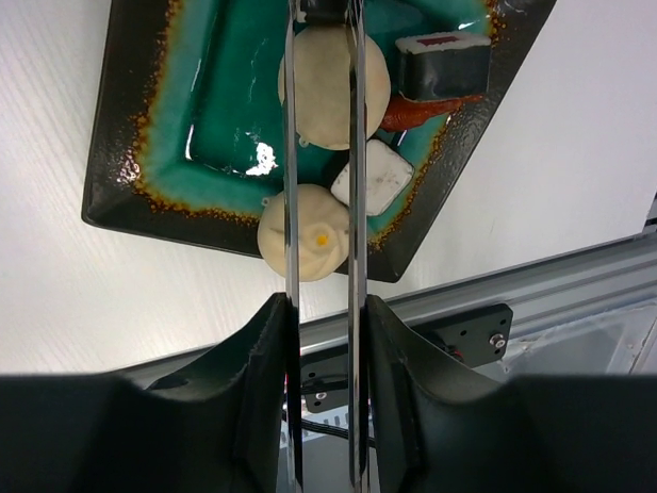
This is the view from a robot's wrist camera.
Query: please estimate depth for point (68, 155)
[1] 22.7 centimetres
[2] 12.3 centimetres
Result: 1
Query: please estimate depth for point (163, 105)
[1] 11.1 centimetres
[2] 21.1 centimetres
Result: 2
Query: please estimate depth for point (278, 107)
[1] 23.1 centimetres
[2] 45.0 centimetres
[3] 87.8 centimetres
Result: 1
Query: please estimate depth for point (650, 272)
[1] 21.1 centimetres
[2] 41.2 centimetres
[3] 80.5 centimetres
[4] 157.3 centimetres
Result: 2
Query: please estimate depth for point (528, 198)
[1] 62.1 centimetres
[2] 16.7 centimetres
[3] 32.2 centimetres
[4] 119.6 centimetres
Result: 3
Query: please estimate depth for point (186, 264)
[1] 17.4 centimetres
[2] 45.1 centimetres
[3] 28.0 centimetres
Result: 3
